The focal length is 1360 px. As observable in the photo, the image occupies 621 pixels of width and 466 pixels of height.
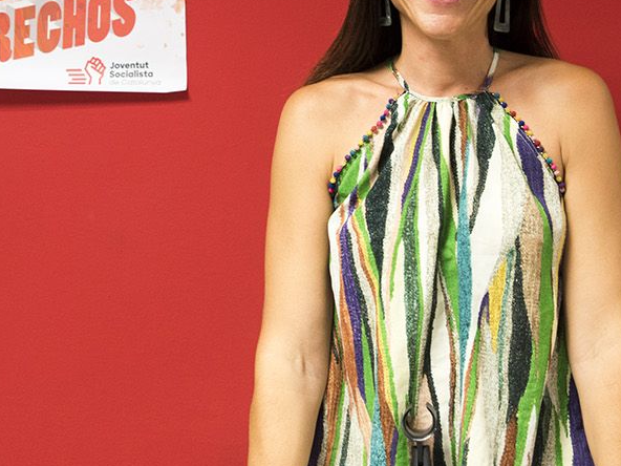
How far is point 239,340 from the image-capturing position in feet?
7.60

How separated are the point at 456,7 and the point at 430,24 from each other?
0.04 m

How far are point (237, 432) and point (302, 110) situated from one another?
73 centimetres

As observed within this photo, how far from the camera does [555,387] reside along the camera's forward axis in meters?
1.75

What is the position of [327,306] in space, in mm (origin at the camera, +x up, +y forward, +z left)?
(-95, 1771, -23)

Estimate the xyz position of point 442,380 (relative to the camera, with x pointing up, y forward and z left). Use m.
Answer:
(-0.18, 1.70, -0.16)

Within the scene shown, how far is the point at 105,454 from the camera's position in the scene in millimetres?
2356

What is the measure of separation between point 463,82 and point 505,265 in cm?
26

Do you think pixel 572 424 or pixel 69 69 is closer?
pixel 572 424

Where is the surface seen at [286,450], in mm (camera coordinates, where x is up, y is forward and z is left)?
(-267, 1695, 27)

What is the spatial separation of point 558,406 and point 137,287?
0.85m

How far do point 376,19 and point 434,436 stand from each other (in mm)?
565

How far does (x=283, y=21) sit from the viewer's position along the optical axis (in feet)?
7.40

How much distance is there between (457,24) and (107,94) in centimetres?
79

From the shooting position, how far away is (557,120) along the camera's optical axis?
1751mm

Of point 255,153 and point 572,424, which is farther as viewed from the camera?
point 255,153

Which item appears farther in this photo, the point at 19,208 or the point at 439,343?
the point at 19,208

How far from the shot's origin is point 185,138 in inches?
90.3

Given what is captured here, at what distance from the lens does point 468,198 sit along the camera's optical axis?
172 centimetres

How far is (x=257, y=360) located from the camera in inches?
67.4

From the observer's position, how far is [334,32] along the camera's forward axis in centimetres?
225
